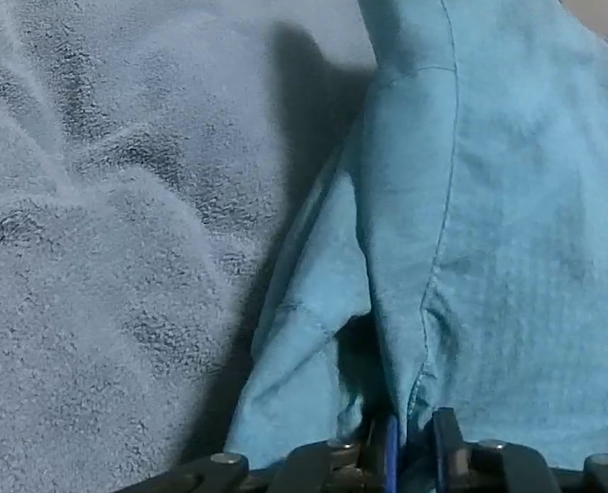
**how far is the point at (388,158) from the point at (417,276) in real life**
4.1 centimetres

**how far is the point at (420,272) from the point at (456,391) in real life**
3.9 centimetres

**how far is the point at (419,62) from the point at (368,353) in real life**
10.2 centimetres

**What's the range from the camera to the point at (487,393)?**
15.2 centimetres

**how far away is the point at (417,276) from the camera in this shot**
15.7 centimetres

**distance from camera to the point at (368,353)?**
15.4 centimetres

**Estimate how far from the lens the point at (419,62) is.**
17.5 centimetres

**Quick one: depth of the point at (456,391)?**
15.0 centimetres

